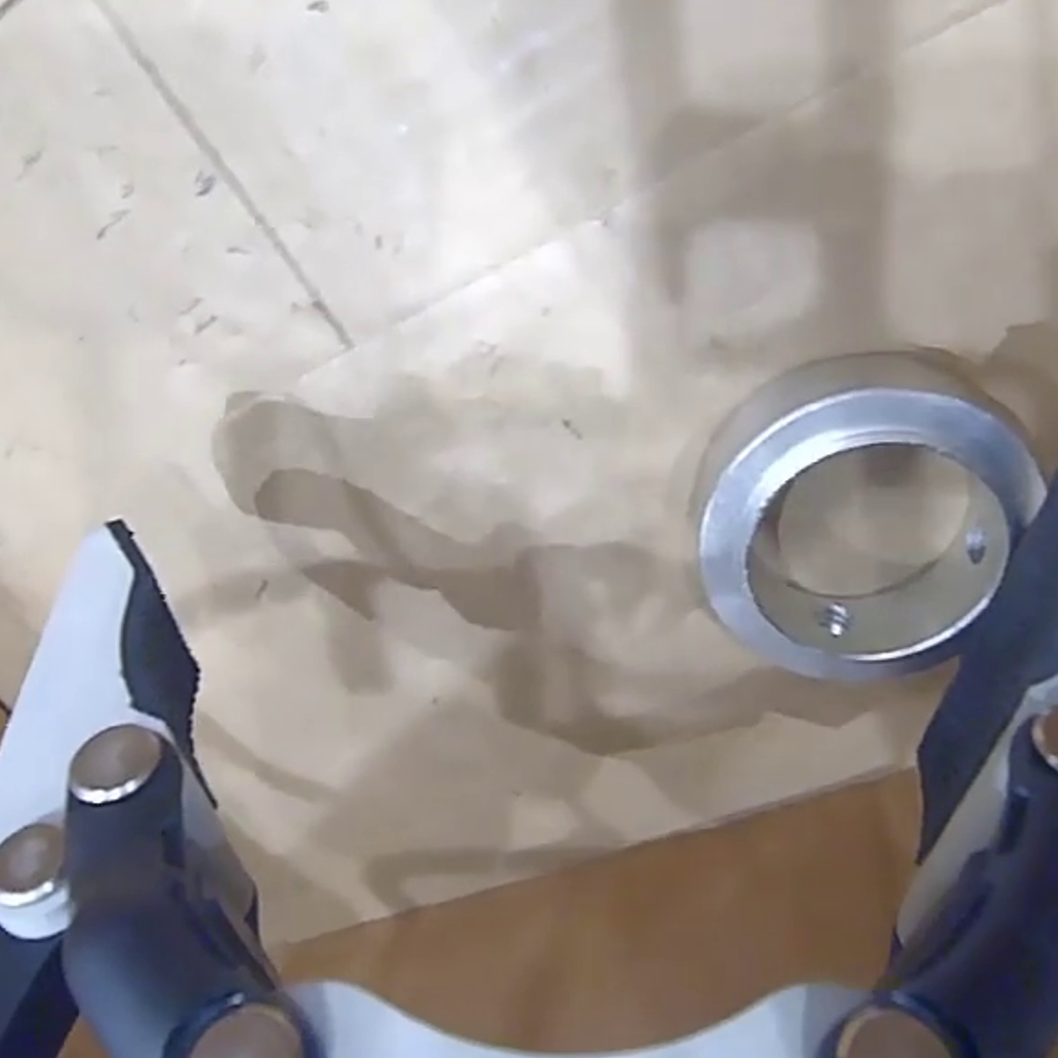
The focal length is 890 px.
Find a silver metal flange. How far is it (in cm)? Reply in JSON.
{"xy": [827, 409], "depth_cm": 12.3}
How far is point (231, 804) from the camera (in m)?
0.182
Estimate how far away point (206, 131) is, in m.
0.121
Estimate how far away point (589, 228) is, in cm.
12.4
